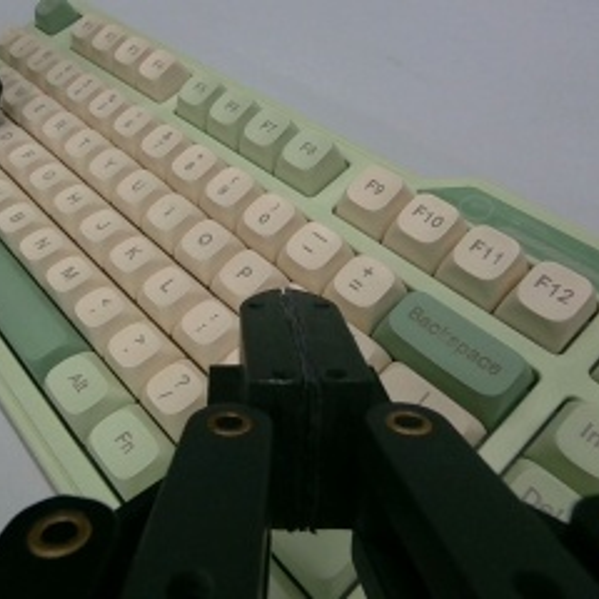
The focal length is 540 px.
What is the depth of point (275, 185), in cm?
18.2
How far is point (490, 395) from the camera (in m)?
0.124
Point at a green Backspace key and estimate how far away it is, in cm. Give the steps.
Location: (457, 358)
Edge pixels: (395, 308), (515, 402)
Apparent size = sqrt((515 - 395)**2 + (402 - 308)**2) = 152 px
Physical size ~ 3.5 cm
Distance = focal length * physical size / apparent size = 540 * 3.5 / 152 = 12.4 cm
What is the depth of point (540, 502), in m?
0.111
